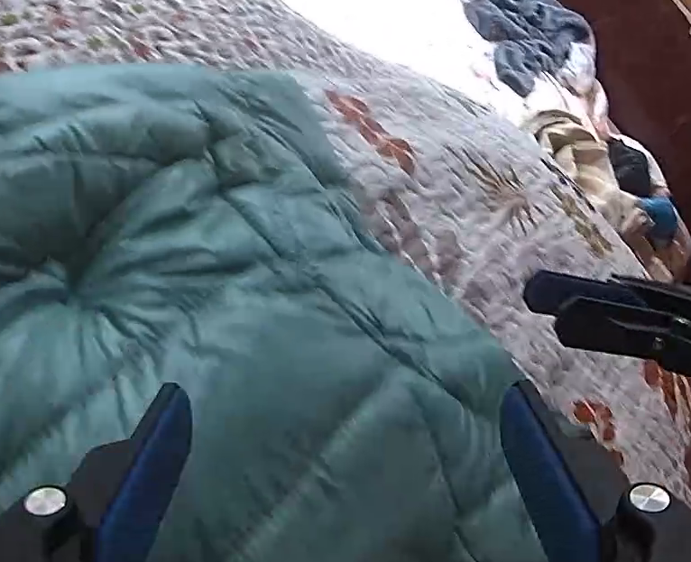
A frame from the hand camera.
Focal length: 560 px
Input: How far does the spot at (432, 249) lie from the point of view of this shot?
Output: 402 millimeters
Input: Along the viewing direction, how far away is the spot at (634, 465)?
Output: 405 millimeters
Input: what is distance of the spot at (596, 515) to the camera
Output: 76 millimeters
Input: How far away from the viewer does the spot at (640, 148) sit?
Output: 1578 millimeters
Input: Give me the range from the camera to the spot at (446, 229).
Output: 425 millimeters
